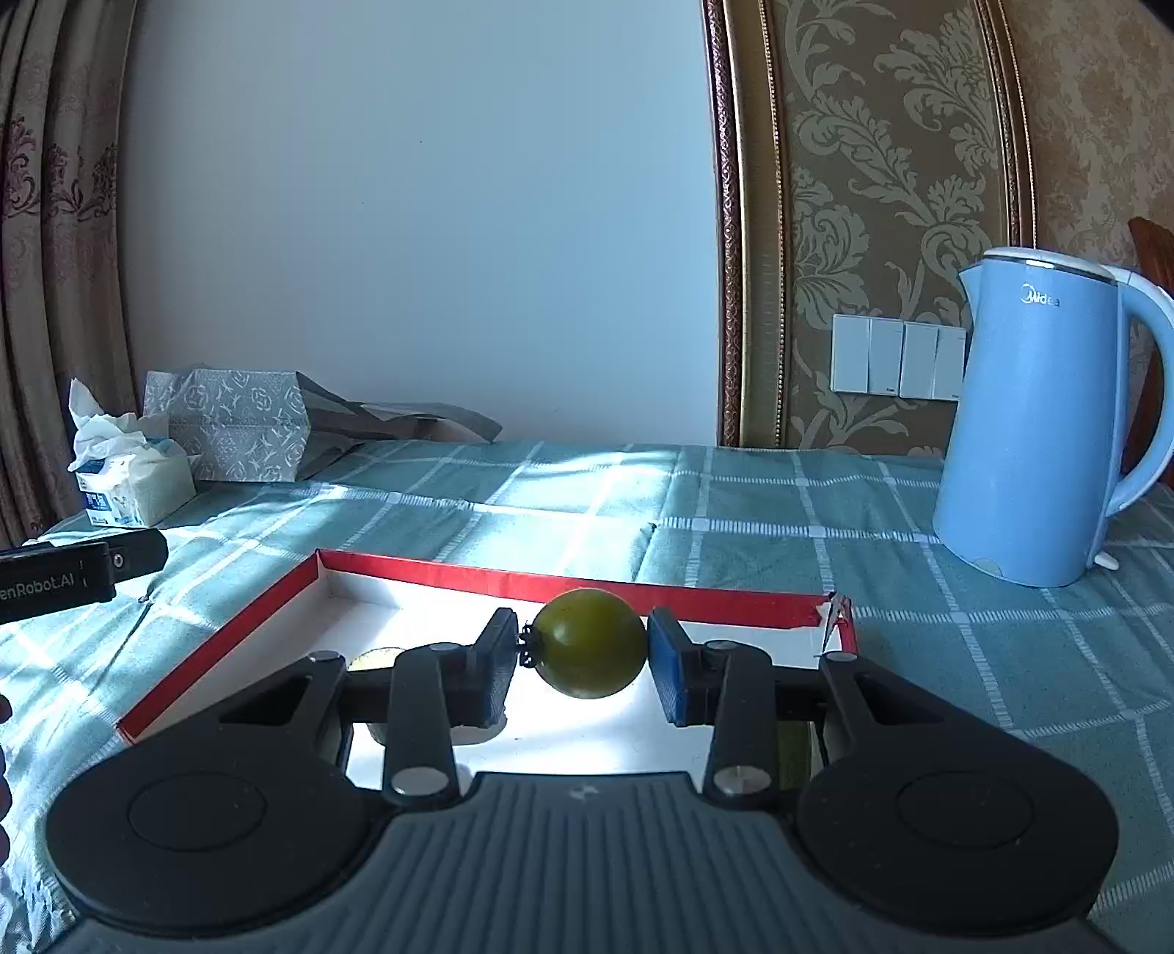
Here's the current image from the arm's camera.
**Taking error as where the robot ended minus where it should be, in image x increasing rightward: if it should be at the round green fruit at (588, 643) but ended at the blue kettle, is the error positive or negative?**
positive

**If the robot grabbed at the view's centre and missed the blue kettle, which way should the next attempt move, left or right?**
right

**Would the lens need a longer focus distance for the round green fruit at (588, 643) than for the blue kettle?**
no

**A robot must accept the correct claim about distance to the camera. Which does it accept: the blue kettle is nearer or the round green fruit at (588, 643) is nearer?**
the round green fruit is nearer

